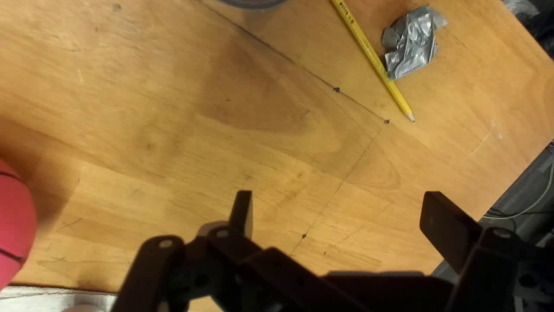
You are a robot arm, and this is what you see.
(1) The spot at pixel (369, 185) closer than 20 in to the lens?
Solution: yes
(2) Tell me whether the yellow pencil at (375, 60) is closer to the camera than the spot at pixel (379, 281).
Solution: no
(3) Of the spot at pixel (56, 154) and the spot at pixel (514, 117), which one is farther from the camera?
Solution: I think the spot at pixel (514, 117).
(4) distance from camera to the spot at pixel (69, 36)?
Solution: Close to 8.3 in.
